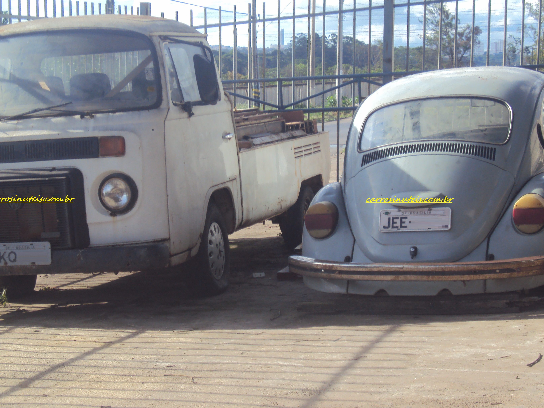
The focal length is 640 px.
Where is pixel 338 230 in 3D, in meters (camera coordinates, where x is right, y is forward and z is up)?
(0.50, 4.81, -0.20)

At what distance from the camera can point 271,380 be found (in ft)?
10.7

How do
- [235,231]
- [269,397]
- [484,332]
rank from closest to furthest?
1. [269,397]
2. [484,332]
3. [235,231]

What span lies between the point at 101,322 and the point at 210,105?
2088mm

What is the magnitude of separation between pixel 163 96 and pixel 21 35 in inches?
53.0

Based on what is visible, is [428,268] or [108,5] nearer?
[428,268]

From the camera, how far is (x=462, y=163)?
4578mm

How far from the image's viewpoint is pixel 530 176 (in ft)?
15.1

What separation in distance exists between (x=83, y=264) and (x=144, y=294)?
48.1 inches

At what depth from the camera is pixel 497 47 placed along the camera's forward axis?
950cm

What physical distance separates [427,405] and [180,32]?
12.7 ft

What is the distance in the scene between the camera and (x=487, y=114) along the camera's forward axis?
4.92 m

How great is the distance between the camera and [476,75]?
5286mm

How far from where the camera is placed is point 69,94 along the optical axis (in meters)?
4.99

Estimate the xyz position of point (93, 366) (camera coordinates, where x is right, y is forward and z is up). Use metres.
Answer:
(-1.02, 3.65, -0.93)

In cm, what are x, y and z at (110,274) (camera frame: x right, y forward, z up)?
(-176, 695, -76)

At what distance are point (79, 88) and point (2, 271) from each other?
151 centimetres

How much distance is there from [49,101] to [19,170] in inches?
23.7

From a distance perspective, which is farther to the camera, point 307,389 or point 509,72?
point 509,72

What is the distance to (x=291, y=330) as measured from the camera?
14.2ft

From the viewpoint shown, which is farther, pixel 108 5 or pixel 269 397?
pixel 108 5

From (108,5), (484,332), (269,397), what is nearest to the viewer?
(269,397)

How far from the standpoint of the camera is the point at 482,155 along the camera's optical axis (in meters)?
4.62
